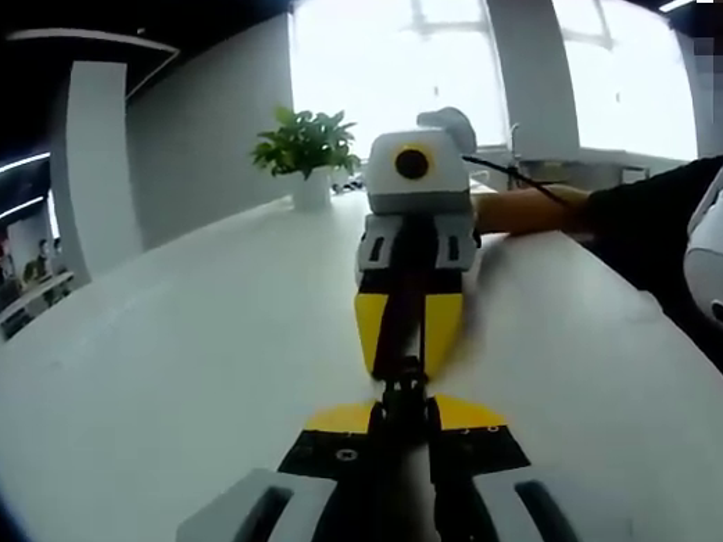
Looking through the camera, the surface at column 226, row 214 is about 2.65 m away.
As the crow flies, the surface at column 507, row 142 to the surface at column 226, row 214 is 2.62 m.
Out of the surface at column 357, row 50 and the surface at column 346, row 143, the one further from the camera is the surface at column 357, row 50.
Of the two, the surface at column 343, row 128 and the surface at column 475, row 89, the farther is the surface at column 475, row 89.
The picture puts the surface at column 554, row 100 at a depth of 1.66 m.
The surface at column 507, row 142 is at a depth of 1.99 m.
